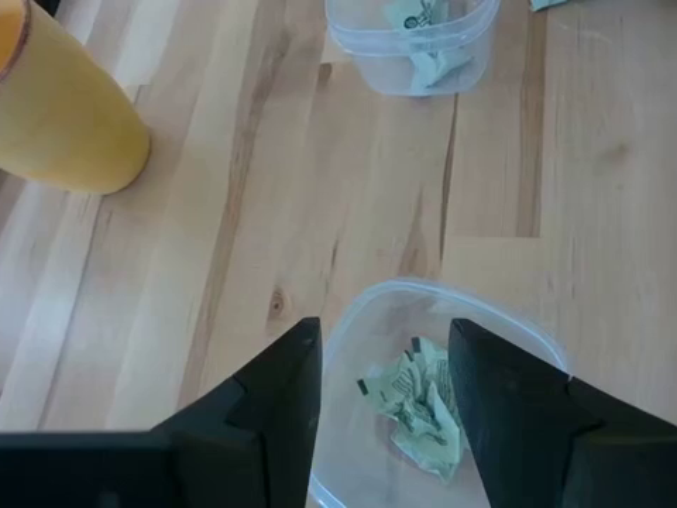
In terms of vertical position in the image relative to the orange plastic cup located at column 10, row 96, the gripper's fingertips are further down.
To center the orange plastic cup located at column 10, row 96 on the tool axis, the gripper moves 169 millimeters to the left and 54 millimeters up.
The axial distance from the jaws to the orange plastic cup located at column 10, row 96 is 130 millimeters.
